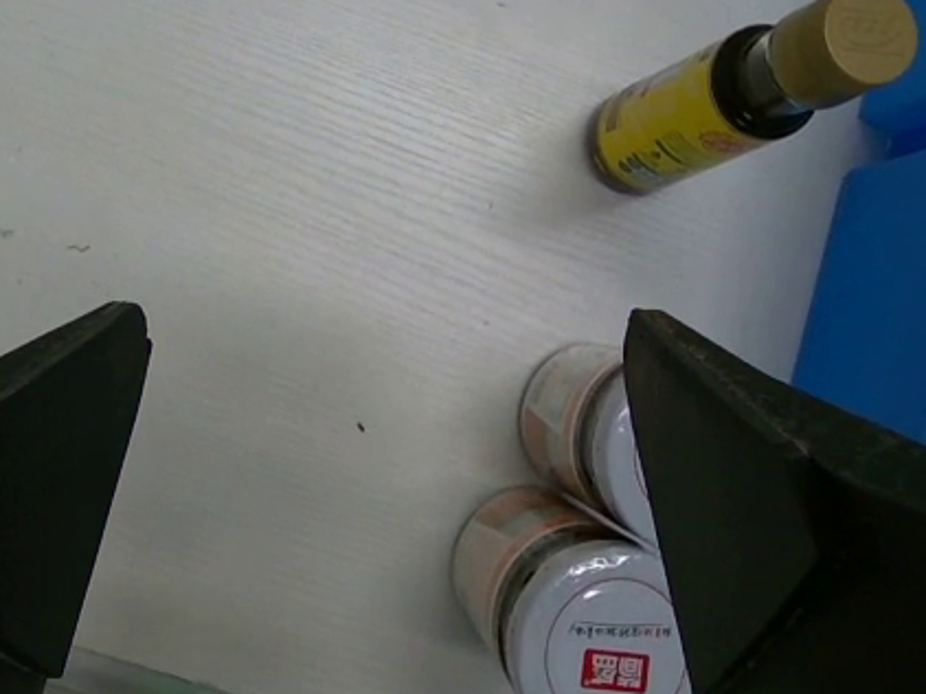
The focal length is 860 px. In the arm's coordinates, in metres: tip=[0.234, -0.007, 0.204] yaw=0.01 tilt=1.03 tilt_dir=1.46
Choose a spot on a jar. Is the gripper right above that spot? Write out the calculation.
Jar: pixel (576, 420)
Going straight down, the gripper lands at: (303, 336)
Gap right in the picture ~ 0.085 m
Gap up in the picture ~ -0.028 m
Picture right, in the arm's axes = (cos(yaw), sin(yaw)) = (cos(0.01), sin(0.01)) = (1.000, 0.010)
Picture up, in the arm's axes = (-sin(yaw), cos(yaw)) = (-0.010, 1.000)
Move = gap right * picture right + gap up * picture up = 0.085 * (1.000, 0.010) + (-0.028) * (-0.010, 1.000) = (0.085, -0.027) m
Target = tip + move = (0.234, -0.007) + (0.085, -0.027) = (0.319, -0.034) m
Length of the move = sqrt(0.085**2 + (-0.027)**2) = 0.089 m
Lined up (within 0.02 m)? 0.089 >= 0.02, so no
